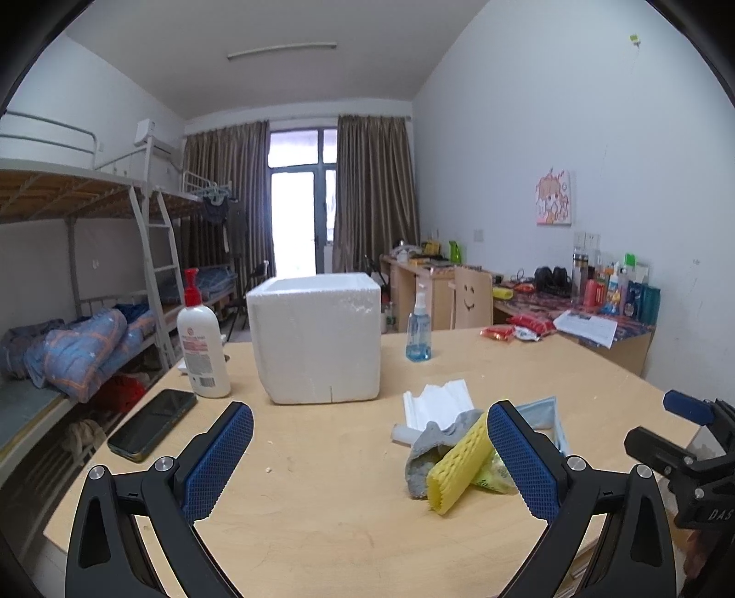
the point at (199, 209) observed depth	2.57 meters
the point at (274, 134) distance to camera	3.23 meters
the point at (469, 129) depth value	1.95 meters
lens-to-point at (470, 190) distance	2.16 meters
